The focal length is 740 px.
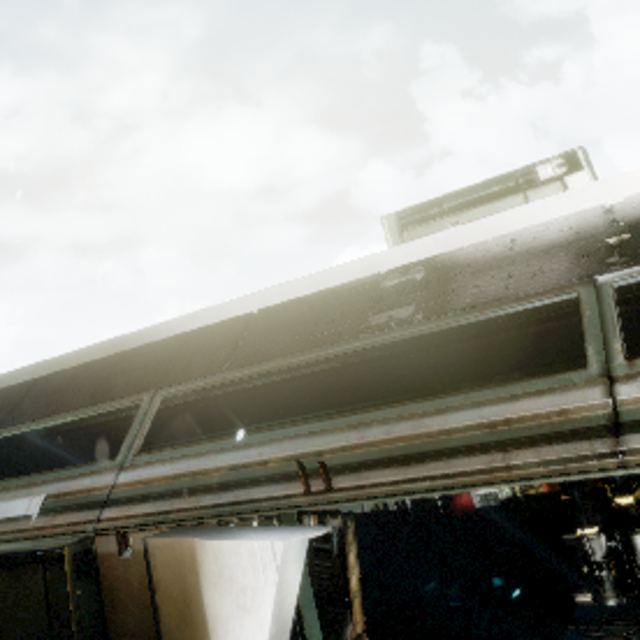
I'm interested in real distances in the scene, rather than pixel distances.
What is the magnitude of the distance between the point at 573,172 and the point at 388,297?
12.1ft

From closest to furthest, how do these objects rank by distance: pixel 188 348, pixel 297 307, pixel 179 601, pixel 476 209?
pixel 179 601
pixel 297 307
pixel 188 348
pixel 476 209

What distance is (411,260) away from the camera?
7416mm

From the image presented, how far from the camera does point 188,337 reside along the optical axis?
330 inches

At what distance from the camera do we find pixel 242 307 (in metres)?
8.42

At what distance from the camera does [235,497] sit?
510 cm

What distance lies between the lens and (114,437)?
47.5 feet

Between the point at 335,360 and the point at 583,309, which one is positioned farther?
the point at 335,360

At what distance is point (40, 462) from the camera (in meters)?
13.8

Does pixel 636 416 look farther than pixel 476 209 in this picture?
No

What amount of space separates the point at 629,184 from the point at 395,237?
13.6 ft

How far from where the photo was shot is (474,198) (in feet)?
32.3

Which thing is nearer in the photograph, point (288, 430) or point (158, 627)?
point (158, 627)

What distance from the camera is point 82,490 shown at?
606cm

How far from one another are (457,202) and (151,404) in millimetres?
5271

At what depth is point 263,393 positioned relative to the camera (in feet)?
41.2

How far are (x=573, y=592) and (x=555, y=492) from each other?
1294 millimetres

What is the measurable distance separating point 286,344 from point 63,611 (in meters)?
2.85

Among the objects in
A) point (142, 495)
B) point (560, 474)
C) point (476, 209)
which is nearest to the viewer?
point (560, 474)

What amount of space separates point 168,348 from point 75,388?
4.52 ft

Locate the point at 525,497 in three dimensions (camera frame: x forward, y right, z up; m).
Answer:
(12.59, 2.90, -2.47)

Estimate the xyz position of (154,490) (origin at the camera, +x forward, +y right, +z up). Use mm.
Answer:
(5584, -1229, -1181)

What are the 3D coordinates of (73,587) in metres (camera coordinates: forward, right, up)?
(5.41, -1.74, -1.80)
